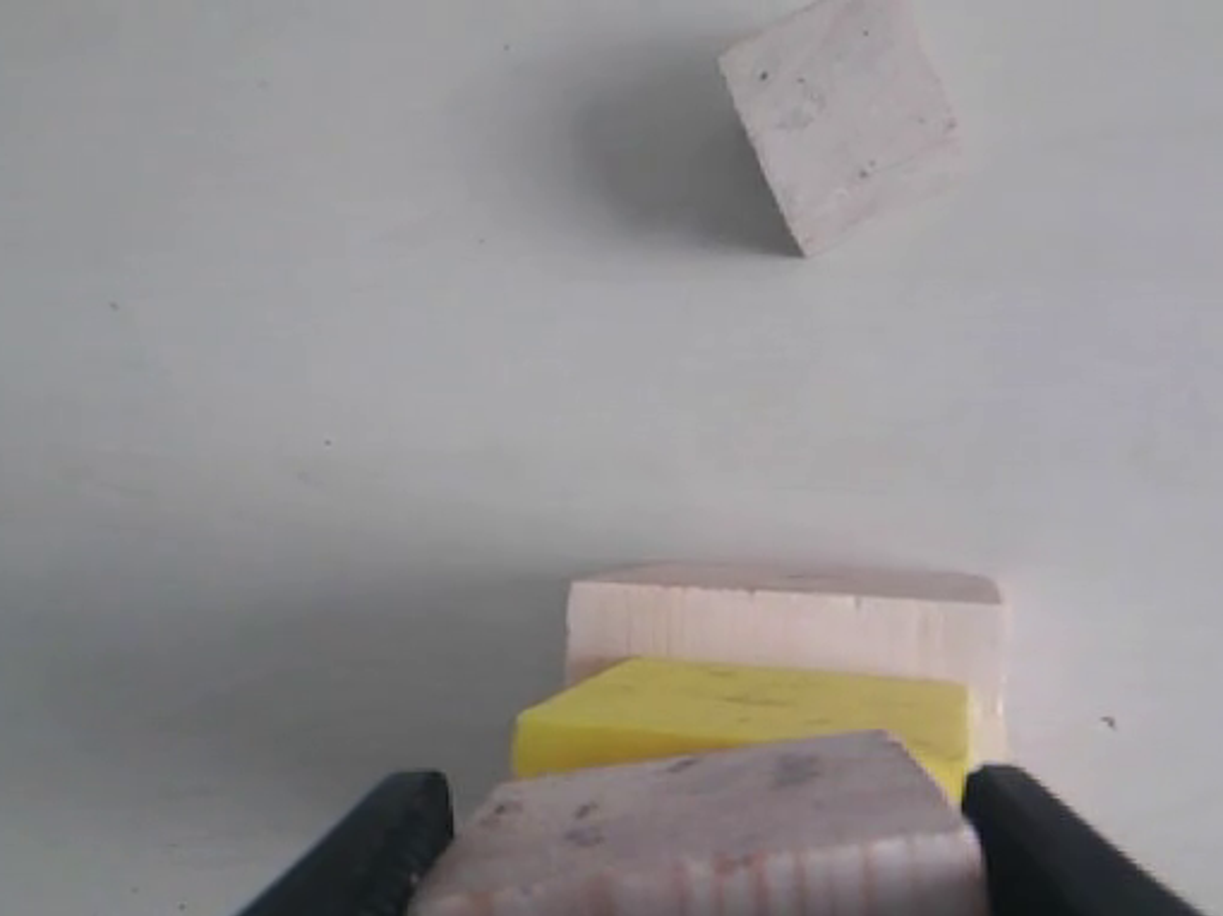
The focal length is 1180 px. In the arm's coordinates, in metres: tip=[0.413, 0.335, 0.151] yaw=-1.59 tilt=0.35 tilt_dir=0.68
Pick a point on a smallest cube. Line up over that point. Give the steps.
Smallest cube: pixel (835, 89)
Where the gripper would land: (706, 859)
Offset right in the image ≈ -0.003 m
Offset up in the image ≈ 0.113 m
Image right, in the arm's axes = (cos(yaw), sin(yaw)) = (cos(-1.59), sin(-1.59)) = (-0.019, -1.000)
Image up, in the arm's axes = (-sin(yaw), cos(yaw)) = (1.000, -0.019)
Move = offset right * image right + offset up * image up = -0.003 * (-0.019, -1.000) + 0.113 * (1.000, -0.019) = (0.113, 0.001) m
Goal = tip + move = (0.413, 0.335) + (0.113, 0.001) = (0.526, 0.336) m
Distance to move = sqrt(0.113^2 + 0.001^2) = 0.113 m
Already lined up (within 0.02 m)? 0.113 >= 0.02, so no
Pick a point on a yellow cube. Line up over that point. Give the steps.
Yellow cube: pixel (651, 708)
Where the gripper would land: (706, 859)
Offset right in the image ≈ -0.018 m
Offset up in the image ≈ 0.003 m
Image right, in the arm's axes = (cos(yaw), sin(yaw)) = (cos(-1.59), sin(-1.59)) = (-0.019, -1.000)
Image up, in the arm's axes = (-sin(yaw), cos(yaw)) = (1.000, -0.019)
Move = offset right * image right + offset up * image up = -0.018 * (-0.019, -1.000) + 0.003 * (1.000, -0.019) = (0.003, 0.018) m
Goal = tip + move = (0.413, 0.335) + (0.003, 0.018) = (0.416, 0.353) m
Distance to move = sqrt(0.003^2 + 0.018^2) = 0.018 m
Already lined up (within 0.02 m)? 0.018 < 0.02, so yes
